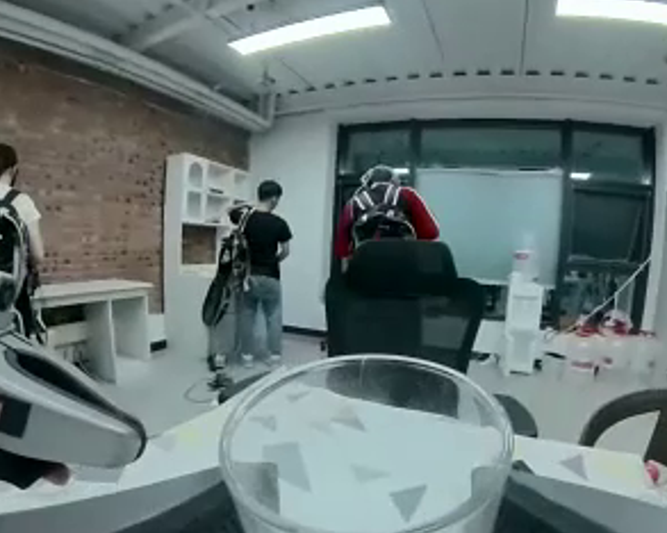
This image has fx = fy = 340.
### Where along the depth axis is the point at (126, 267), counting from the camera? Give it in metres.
Depth: 3.04 m.

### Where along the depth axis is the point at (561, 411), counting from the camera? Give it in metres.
Depth: 1.96 m.

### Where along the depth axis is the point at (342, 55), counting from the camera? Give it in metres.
Depth: 3.08 m.

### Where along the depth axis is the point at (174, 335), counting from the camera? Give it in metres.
Depth: 3.31 m.

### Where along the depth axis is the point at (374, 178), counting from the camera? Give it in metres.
Depth: 2.13 m.

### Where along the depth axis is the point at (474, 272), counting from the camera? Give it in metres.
Depth: 3.39 m.

